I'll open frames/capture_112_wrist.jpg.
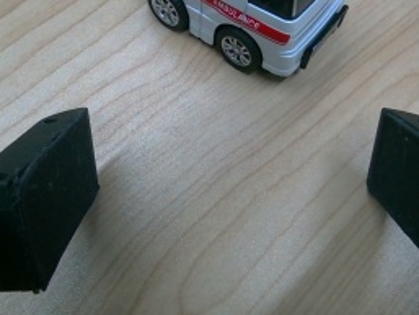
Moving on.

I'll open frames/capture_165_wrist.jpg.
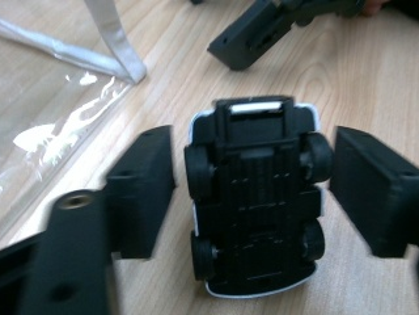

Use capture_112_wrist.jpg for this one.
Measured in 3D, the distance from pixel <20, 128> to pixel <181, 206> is 5.6 cm.
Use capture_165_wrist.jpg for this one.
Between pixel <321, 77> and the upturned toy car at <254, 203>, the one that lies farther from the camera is pixel <321, 77>.
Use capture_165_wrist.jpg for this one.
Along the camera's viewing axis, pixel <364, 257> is 11.6 cm out.
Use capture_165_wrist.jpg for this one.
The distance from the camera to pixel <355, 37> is 20.0 cm.
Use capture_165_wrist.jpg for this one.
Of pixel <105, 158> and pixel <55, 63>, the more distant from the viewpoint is pixel <55, 63>.
